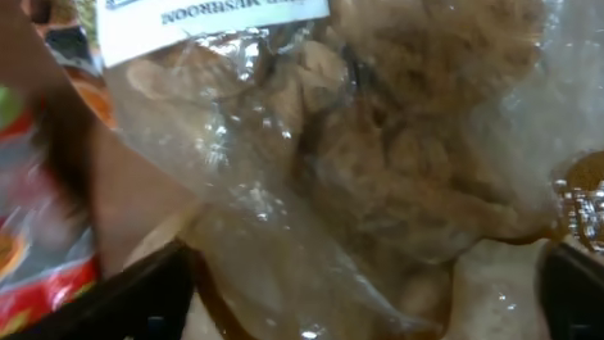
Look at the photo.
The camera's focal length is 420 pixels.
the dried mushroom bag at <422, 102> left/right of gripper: right
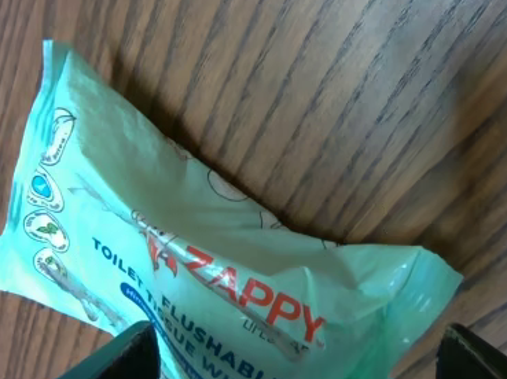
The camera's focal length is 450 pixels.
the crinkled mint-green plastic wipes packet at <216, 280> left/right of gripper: left
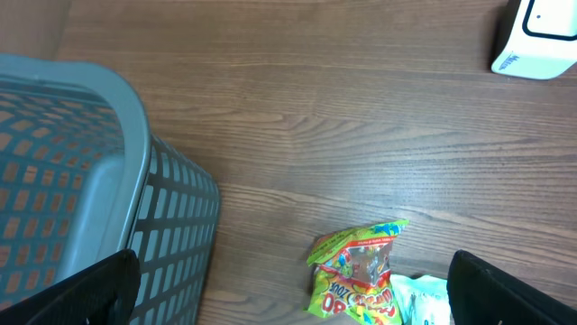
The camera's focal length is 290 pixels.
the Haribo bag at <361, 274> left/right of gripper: right
